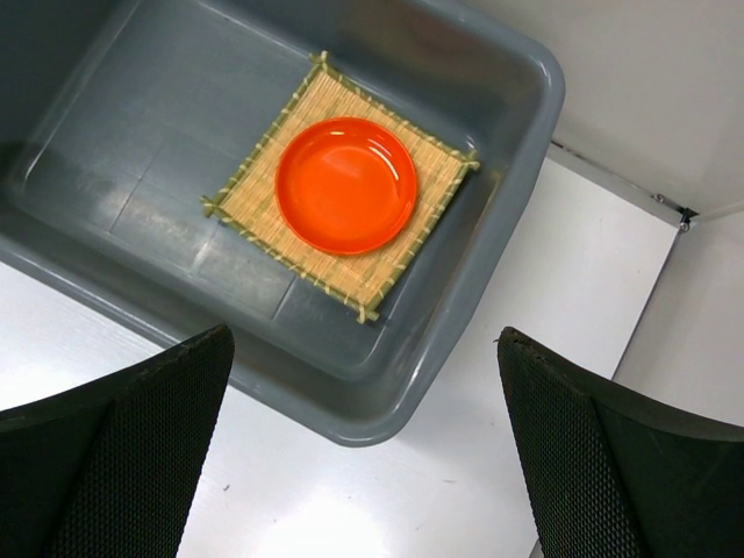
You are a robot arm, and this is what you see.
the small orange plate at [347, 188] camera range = 50 centimeters.
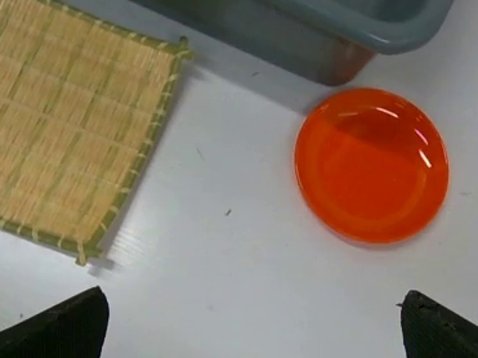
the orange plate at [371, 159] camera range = 49 centimeters.
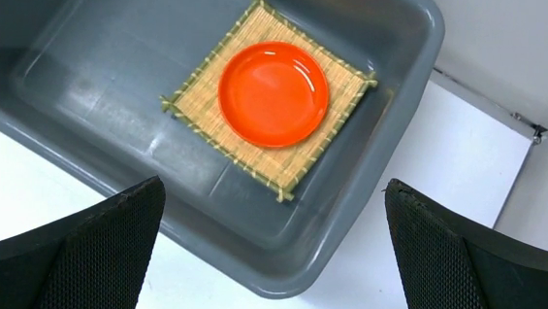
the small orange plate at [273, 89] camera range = 54 centimeters.
